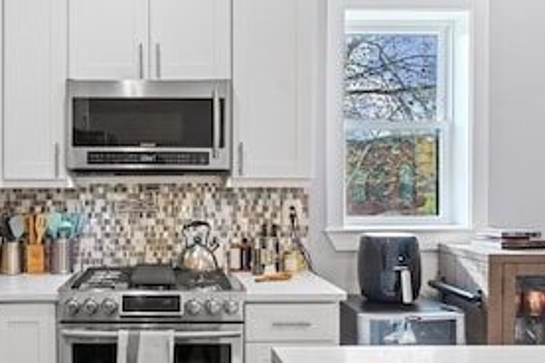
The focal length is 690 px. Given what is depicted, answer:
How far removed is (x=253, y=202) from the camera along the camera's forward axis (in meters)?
3.59

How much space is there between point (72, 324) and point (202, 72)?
4.27ft

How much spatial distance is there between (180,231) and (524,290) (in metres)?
1.61

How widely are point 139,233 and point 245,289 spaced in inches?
30.1

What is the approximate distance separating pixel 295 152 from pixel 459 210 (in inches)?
43.6

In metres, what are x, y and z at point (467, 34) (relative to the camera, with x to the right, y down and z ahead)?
(0.97, -0.75, 3.91)

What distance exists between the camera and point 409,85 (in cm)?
399

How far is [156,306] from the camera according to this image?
2.76 m

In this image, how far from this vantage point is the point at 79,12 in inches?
124

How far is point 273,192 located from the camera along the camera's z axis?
361 cm

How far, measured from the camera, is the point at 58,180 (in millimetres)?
3116

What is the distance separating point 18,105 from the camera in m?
3.08

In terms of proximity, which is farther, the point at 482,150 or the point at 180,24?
the point at 482,150

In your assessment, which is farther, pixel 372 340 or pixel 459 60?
pixel 459 60

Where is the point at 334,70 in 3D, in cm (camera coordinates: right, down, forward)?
(30, -57, 374)

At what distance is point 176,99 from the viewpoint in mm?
3167

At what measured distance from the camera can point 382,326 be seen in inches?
131

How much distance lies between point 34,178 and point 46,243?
0.38m

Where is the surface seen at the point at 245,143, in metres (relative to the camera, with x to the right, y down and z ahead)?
(-0.13, -0.18, 3.27)

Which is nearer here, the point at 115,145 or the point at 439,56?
the point at 115,145

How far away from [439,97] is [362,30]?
1.81 ft
